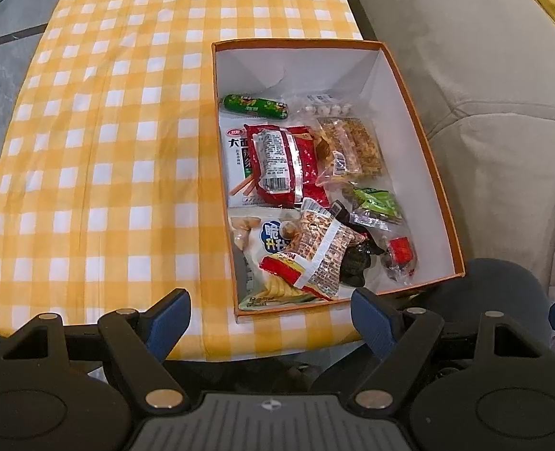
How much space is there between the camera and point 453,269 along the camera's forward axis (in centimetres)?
32.3

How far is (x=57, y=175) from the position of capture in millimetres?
411

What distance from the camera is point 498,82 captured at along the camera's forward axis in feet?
1.886

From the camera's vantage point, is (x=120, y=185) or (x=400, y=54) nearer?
(x=120, y=185)

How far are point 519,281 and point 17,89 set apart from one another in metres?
1.388

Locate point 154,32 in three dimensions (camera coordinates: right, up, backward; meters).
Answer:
(-0.203, 0.318, -0.506)

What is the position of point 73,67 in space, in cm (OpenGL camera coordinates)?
(-33.1, 25.4, -47.0)

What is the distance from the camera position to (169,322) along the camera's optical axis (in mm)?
118

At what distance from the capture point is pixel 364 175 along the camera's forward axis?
427 mm

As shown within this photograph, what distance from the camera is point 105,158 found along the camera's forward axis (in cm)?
42.7

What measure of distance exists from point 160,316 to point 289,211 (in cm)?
29.8

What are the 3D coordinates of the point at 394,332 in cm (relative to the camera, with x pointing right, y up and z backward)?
(3.6, -3.4, -10.4)

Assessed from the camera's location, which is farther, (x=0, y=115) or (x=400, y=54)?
(x=0, y=115)

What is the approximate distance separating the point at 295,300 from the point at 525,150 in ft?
1.655

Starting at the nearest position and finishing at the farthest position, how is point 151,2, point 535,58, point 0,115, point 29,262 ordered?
point 29,262, point 151,2, point 535,58, point 0,115

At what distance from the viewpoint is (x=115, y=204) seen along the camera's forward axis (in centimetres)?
40.9

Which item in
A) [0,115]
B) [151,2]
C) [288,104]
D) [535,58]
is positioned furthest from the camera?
[0,115]

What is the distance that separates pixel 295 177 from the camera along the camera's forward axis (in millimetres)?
409

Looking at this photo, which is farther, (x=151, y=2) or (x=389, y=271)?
(x=151, y=2)

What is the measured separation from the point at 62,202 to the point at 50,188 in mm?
31

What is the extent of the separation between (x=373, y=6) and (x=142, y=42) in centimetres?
62.3

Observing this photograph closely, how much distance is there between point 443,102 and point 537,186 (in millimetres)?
243

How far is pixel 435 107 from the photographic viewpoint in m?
0.626
